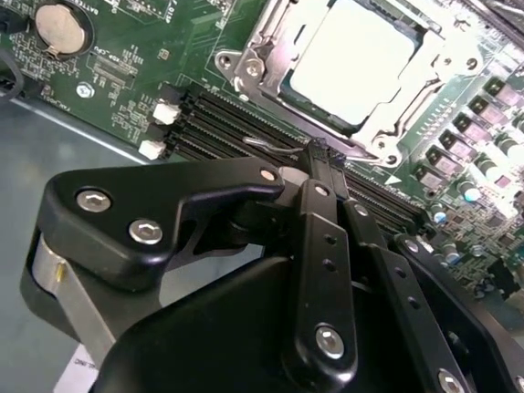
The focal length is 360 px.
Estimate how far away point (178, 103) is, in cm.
15.8
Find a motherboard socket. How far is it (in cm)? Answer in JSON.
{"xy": [275, 42], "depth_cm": 15.1}
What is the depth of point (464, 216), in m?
0.203
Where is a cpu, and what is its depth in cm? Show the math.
Position in the image: (355, 60)
Edges: (326, 111), (382, 18)
Size in pixels = √((382 − 326)² + (111 − 18)²) = 109 px
Real size ≈ 4.4 cm
Distance from the camera = focal length × real size ÷ size in pixels = 360 × 4.4 ÷ 109 = 14.5 cm
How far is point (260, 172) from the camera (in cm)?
11.2
